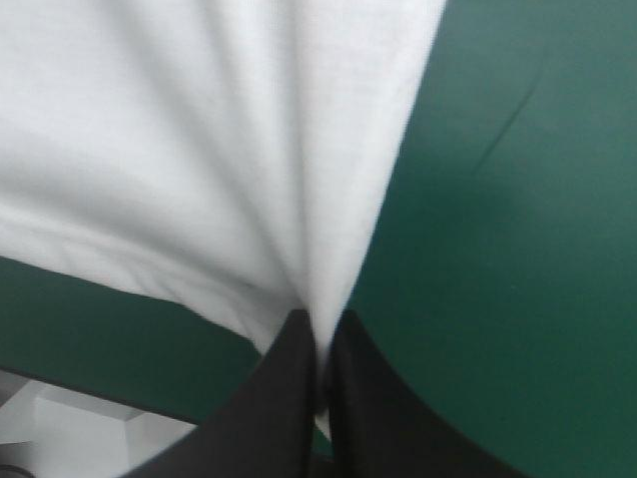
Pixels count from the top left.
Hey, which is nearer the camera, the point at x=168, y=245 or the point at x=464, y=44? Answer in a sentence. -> It looks like the point at x=464, y=44 is nearer.
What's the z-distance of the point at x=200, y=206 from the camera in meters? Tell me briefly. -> Roughly 0.156 meters.
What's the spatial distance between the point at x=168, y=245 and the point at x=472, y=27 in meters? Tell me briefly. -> Looks like 0.112 meters.
